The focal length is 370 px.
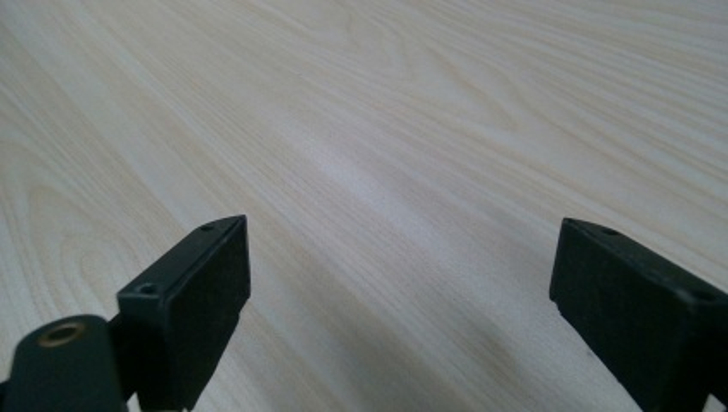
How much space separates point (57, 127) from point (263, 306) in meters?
0.153

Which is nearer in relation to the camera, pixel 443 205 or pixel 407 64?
pixel 443 205

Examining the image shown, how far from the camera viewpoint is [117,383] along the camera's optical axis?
1.91 inches

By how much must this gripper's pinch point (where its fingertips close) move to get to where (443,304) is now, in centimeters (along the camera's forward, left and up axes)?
(1.8, -1.9, -2.8)

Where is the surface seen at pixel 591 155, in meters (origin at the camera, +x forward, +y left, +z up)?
(0.158, -0.097, 0.021)

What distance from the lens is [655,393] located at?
6.5 centimetres

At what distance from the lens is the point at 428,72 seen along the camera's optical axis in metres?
0.190

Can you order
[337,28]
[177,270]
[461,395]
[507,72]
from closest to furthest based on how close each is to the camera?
[177,270] → [461,395] → [507,72] → [337,28]

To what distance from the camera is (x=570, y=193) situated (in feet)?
0.490

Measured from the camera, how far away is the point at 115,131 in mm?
185

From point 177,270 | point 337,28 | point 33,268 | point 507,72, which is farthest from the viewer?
point 337,28

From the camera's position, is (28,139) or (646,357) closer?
(646,357)

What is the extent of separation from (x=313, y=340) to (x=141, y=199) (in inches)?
3.94

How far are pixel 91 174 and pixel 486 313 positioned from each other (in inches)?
7.16

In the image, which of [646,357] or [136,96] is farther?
[136,96]

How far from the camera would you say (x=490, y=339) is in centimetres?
12.4

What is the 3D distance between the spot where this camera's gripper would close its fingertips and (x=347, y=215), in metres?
0.042

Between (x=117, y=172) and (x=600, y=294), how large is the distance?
0.628 ft

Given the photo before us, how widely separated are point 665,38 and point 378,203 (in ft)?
0.575

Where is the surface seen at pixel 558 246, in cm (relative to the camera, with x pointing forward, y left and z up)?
(9.1, -4.8, -1.0)

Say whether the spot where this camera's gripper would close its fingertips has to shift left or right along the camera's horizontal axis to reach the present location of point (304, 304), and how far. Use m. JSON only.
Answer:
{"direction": "left", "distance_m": 0.030}

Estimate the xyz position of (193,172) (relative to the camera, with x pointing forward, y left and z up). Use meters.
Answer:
(0.168, 0.077, 0.015)

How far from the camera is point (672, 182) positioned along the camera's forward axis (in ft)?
0.486

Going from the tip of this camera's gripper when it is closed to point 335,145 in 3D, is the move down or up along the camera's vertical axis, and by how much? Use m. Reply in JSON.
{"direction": "up", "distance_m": 0.034}

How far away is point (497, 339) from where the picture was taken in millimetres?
123

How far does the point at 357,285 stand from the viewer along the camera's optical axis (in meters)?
0.136
